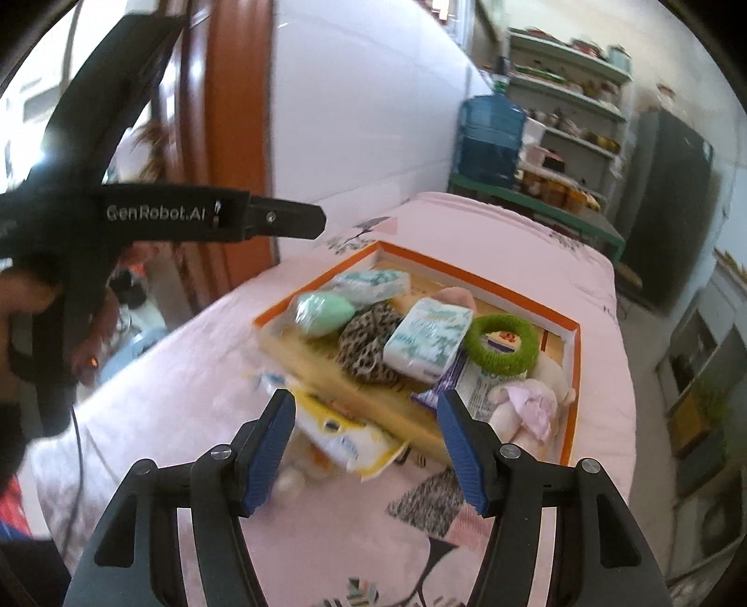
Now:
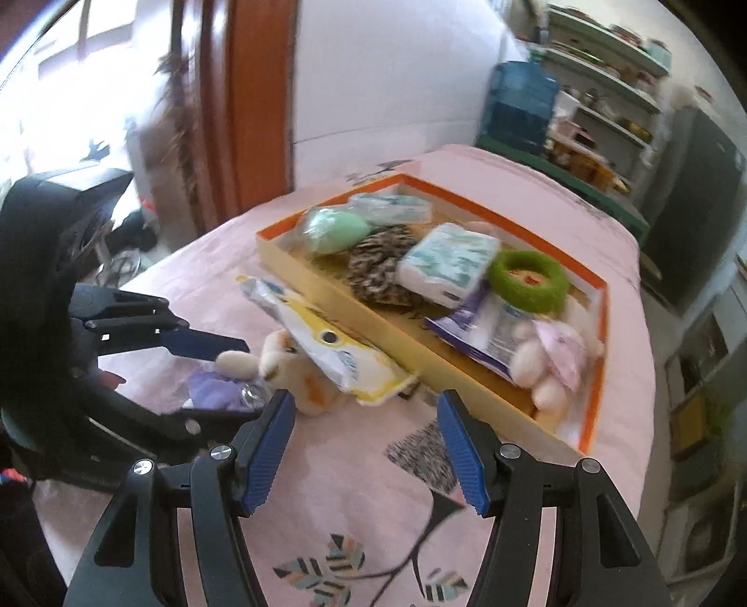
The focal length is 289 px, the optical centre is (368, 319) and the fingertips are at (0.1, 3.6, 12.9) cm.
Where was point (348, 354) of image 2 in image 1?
[348, 438]
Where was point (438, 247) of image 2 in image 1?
[418, 327]
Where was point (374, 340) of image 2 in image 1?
[368, 416]
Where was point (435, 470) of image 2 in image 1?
[430, 519]
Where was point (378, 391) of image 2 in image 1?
[376, 463]
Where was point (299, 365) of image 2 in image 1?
[304, 441]
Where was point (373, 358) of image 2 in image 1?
[369, 436]
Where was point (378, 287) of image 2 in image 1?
[367, 367]
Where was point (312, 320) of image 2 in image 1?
[316, 411]
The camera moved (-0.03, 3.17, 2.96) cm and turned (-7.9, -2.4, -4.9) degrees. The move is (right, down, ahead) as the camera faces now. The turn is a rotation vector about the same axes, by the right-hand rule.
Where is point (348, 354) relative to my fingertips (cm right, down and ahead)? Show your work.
In image 1: (348, 438)
Lens distortion: too large to triangulate
Estimated depth ≈ 13.9 cm
Right of the camera = (x − centre x) × depth / focal length = (348 − 368) × 13.9 / 289 = -1.0 cm
Down from the camera = (y − centre y) × depth / focal length = (354 − 319) × 13.9 / 289 = 1.7 cm
From the fingertips = (right, down, depth) − fingertips = (-1.0, 1.7, 13.9) − (0.1, 3.6, 12.9) = (-1.1, -1.9, 1.0) cm
Between the fingers? maybe
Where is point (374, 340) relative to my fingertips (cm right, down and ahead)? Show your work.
In image 1: (368, 416)
Lens distortion: too large to triangulate
Estimated depth ≈ 19.4 cm
Right of the camera = (x − centre x) × depth / focal length = (374 − 368) × 19.4 / 289 = 0.4 cm
Down from the camera = (y − centre y) × depth / focal length = (340 − 319) × 19.4 / 289 = 1.4 cm
From the fingertips = (right, down, depth) − fingertips = (0.4, 1.4, 19.4) − (0.1, 3.6, 12.9) = (0.3, -2.2, 6.5) cm
Between the fingers? no
